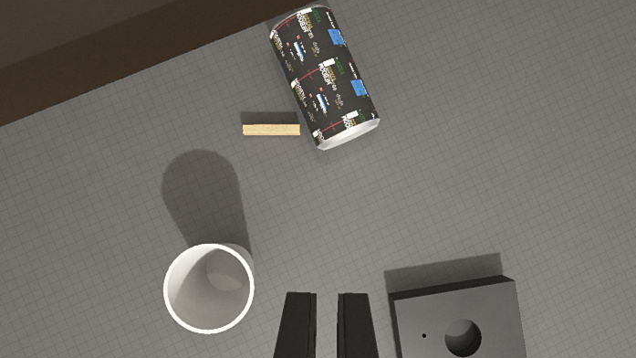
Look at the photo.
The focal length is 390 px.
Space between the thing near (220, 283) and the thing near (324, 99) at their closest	119 millimeters
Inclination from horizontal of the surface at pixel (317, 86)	24°
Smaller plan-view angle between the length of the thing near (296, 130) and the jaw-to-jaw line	2°
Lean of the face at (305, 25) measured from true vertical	88°
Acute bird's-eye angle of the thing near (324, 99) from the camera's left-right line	66°
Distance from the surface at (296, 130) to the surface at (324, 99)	58 millimeters
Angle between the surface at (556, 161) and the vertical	90°
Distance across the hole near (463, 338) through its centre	37 millimeters
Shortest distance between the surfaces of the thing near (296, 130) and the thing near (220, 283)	109 millimeters
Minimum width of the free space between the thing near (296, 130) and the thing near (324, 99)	9 millimeters
